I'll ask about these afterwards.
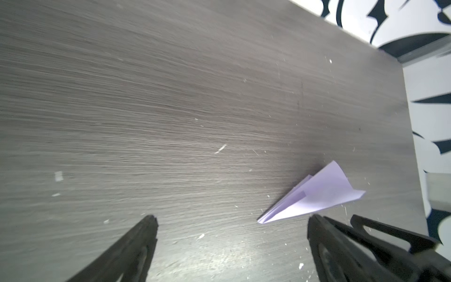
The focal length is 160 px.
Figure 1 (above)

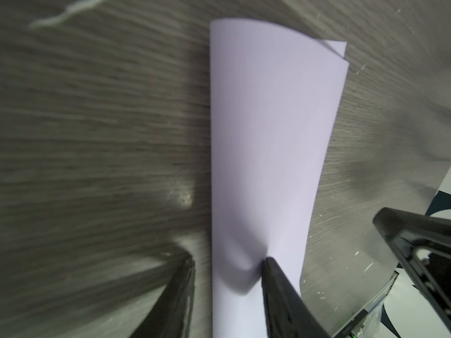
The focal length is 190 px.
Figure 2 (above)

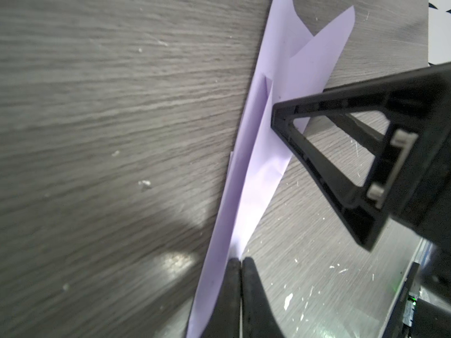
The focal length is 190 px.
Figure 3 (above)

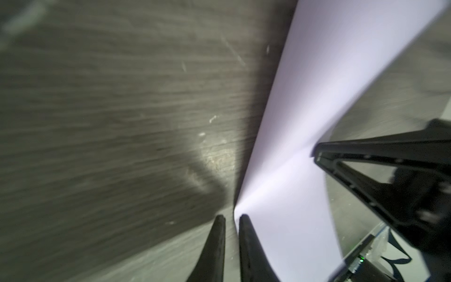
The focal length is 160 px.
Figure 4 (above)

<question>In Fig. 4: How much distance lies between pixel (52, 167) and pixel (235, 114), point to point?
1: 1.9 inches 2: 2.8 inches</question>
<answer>2</answer>
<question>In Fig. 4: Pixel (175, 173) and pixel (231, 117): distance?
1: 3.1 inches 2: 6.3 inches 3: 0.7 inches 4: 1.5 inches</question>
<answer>4</answer>
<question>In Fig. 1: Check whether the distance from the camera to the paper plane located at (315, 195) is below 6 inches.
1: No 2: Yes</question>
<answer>1</answer>
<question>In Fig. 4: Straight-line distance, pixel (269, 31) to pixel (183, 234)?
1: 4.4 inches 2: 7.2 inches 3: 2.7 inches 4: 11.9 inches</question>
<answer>1</answer>
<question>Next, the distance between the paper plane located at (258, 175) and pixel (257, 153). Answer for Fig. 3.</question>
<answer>0.5 inches.</answer>
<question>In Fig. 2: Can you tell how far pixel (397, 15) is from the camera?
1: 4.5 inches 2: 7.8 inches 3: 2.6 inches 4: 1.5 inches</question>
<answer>1</answer>
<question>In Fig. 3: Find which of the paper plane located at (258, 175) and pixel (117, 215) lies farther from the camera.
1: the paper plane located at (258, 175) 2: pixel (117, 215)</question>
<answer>1</answer>
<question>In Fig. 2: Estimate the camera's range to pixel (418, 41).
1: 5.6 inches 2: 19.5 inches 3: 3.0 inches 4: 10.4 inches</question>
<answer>1</answer>
